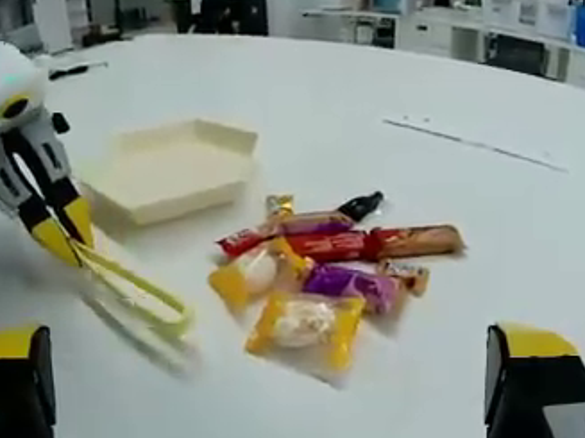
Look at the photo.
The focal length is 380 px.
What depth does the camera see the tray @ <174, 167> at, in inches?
The tray @ <174, 167> has a depth from the camera of 17.6 in.
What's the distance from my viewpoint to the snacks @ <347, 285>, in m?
The range from the camera to the snacks @ <347, 285> is 0.262 m.
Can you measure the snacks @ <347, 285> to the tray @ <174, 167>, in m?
The direct distance between the snacks @ <347, 285> and the tray @ <174, 167> works out to 0.283 m.
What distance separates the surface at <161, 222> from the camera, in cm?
The distance between the lens and the surface at <161, 222> is 36.0 cm.
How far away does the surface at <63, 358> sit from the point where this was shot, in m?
The surface at <63, 358> sits 0.221 m from the camera.
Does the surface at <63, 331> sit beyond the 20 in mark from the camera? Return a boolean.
False
